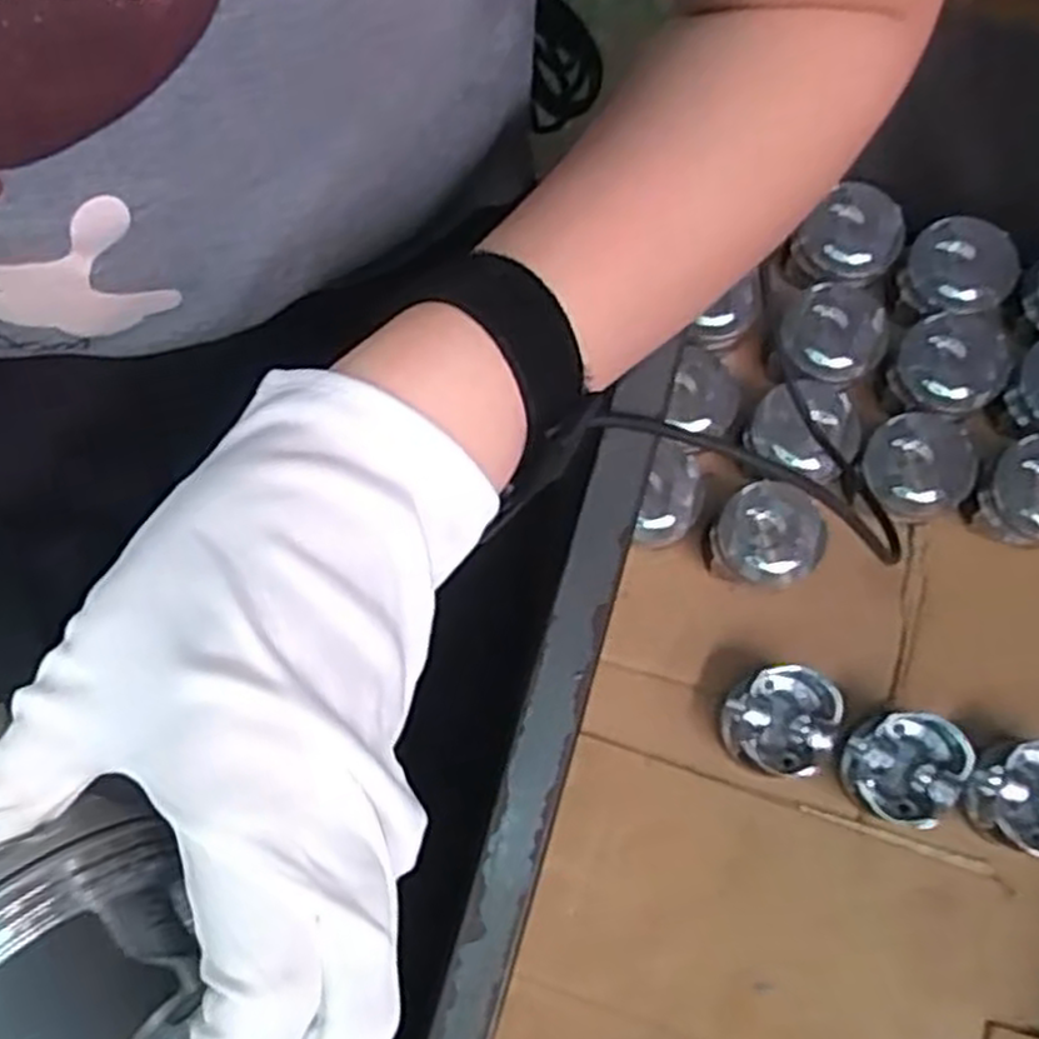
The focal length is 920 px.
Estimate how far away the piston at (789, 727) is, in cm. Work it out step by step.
Opposite edges: (718, 719), (843, 719)
Actual size ≈ 9.9 cm
Size in the image = 843 − 718 = 125 px
Depth = focal length × actual size ÷ size in the image = 920 × 9.9 ÷ 125 = 72.9 cm
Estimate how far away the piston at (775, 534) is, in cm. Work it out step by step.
Opposite edges: (708, 534), (828, 534)
Actual size ≈ 9.8 cm
Size in the image = 828 − 708 = 120 px
Depth = focal length × actual size ÷ size in the image = 920 × 9.8 ÷ 120 = 75.1 cm
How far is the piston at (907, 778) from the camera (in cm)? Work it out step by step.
Opposite edges: (837, 768), (974, 768)
Actual size ≈ 10.6 cm
Size in the image = 974 − 837 = 137 px
Depth = focal length × actual size ÷ size in the image = 920 × 10.6 ÷ 137 = 71.2 cm
